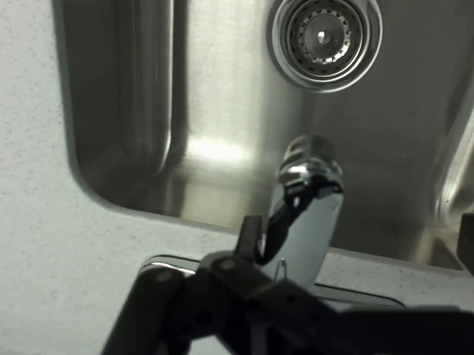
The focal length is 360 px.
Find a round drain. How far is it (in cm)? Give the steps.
Position in the image: (325, 30)
Edge pixels: (272, 45), (379, 45)
Span in the image = 379 - 272 = 107 px
Real span: about 11.6 cm
Distance = focal length * real span / span in the image = 360 * 11.6 / 107 = 39.0 cm
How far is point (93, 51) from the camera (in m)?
0.322
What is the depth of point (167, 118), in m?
0.428
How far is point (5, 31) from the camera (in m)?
0.261
